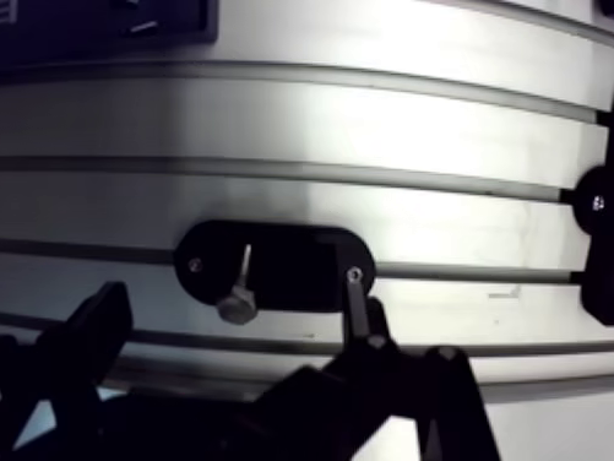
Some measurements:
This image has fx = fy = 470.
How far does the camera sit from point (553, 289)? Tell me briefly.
In this image, the depth of point (553, 289) is roughly 0.258 m.
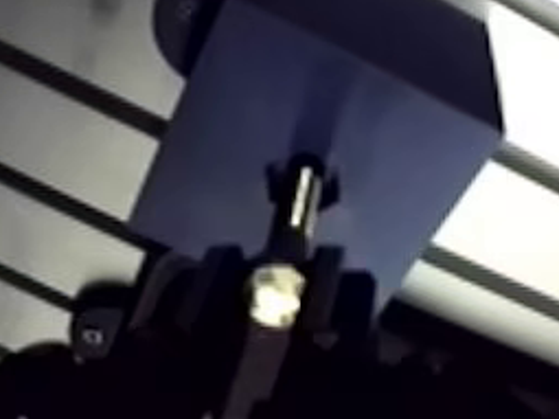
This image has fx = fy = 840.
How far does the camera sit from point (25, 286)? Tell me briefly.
In this image, the depth of point (25, 286) is roughly 0.351 m.
